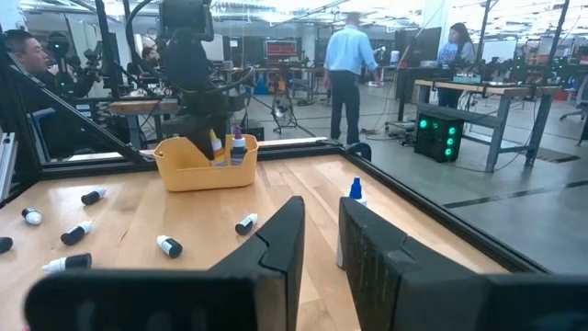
(1) Is the surface at (123,199) more than 28 cm from where the picture was taken? Answer yes or no.
Solution: yes
(2) Tell me the distance from the viewpoint to the surface at (560,120). Use cm.
Solution: 485.7 cm
(3) Depth check: which is nearer the camera, the surface at (537,171) or the surface at (228,112)?
Solution: the surface at (228,112)
